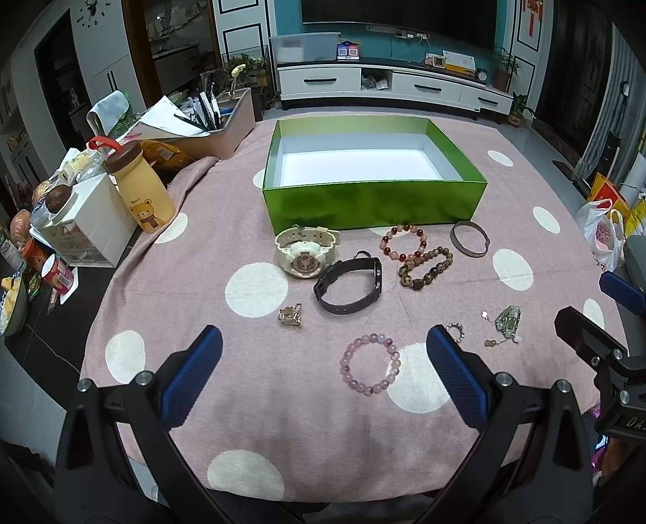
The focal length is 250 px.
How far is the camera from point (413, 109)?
1.635 metres

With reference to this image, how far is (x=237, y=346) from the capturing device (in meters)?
0.226

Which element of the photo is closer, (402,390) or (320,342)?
(402,390)

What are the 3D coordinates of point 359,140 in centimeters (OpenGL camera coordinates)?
(6.6, 21.9, -40.5)

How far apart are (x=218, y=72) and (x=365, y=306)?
6.748 feet

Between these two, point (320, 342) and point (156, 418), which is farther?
point (320, 342)

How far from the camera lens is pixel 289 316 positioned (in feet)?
0.778

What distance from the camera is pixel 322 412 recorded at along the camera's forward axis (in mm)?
188

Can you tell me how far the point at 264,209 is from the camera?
1.108ft

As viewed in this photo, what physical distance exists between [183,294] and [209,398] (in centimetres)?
12.8

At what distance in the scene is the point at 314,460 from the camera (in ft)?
0.527

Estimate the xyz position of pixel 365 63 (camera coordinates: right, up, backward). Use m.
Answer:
(0.309, 1.426, -1.339)

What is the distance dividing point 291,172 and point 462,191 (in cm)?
26.2

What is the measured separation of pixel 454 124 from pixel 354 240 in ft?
1.654

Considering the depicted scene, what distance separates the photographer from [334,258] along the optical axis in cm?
28.4

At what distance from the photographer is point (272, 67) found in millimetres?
1409

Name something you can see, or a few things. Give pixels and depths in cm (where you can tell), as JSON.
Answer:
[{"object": "brown bead bracelet", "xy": [426, 268]}, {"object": "pink bead bracelet", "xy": [372, 369]}, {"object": "black watch", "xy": [350, 284], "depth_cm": 26.3}, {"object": "small brooch", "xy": [290, 316], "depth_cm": 23.7}, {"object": "red bead bracelet", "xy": [404, 242]}, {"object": "metal bangle", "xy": [469, 238]}]

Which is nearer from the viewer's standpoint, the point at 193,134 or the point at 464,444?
the point at 464,444
